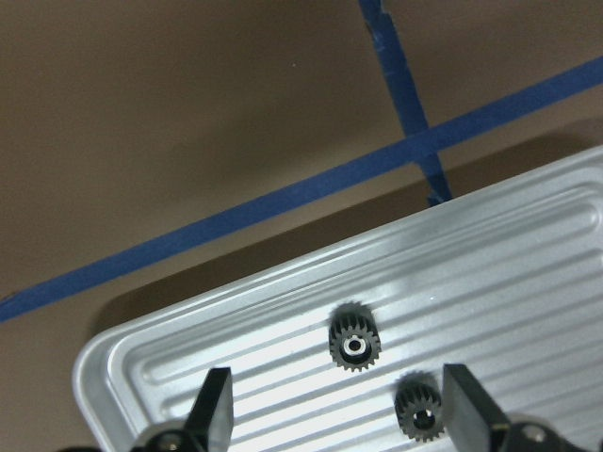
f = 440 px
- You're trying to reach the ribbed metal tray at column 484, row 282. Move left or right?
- The answer is right.
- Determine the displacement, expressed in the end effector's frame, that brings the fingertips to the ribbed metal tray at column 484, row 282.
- It's 6.4 cm to the right, 3.3 cm up and 2.5 cm forward in the gripper's frame.
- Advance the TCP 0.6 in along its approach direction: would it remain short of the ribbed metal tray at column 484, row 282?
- yes
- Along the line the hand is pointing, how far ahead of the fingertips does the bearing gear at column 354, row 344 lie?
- I'd say 2.6 cm.
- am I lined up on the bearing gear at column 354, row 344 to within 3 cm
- yes
